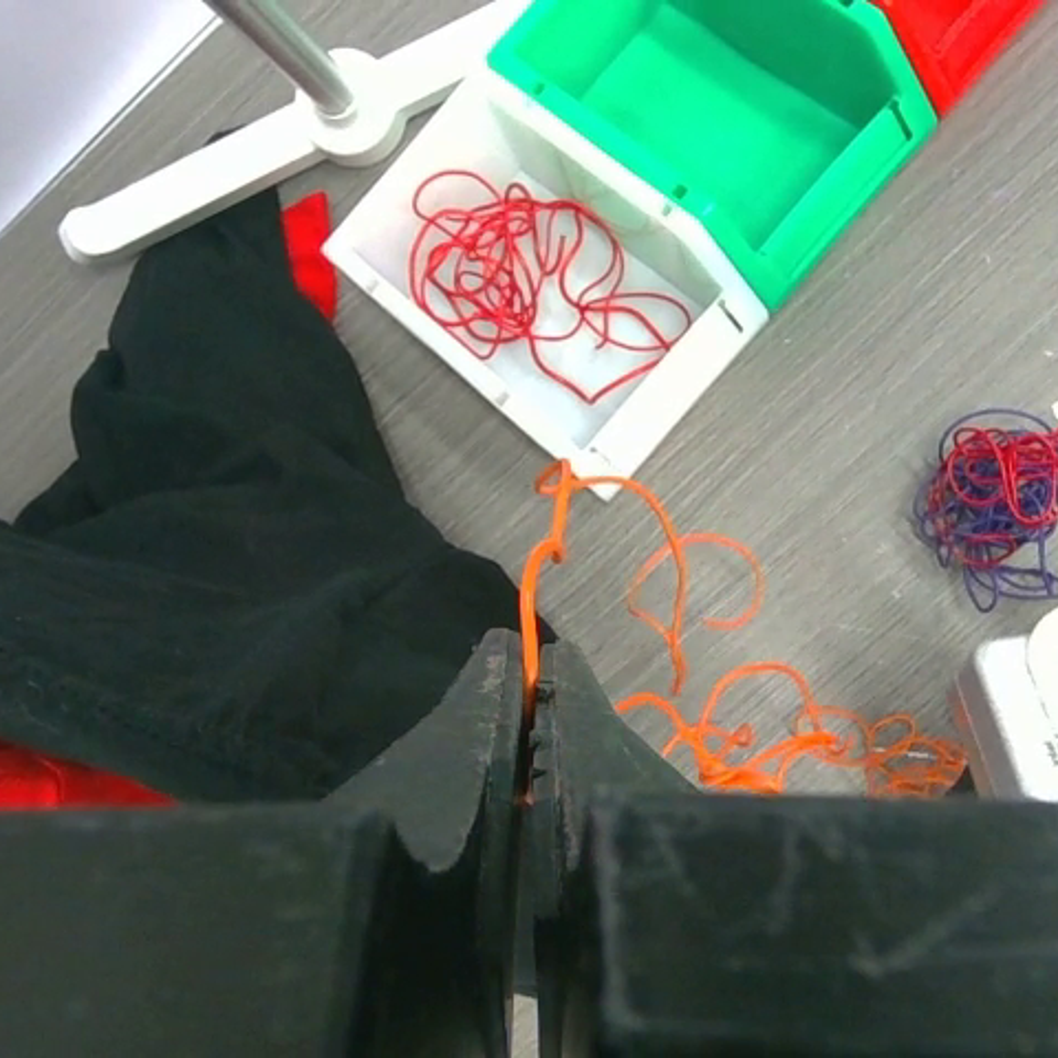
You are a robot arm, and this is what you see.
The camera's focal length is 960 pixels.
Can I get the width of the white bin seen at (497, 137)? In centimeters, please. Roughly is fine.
roughly 12 cm
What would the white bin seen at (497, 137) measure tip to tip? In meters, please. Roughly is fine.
roughly 0.19 m
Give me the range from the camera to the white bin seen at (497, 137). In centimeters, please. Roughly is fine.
roughly 48 cm
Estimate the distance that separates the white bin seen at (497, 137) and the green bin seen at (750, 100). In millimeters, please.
roughly 140 mm
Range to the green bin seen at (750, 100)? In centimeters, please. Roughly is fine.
roughly 51 cm
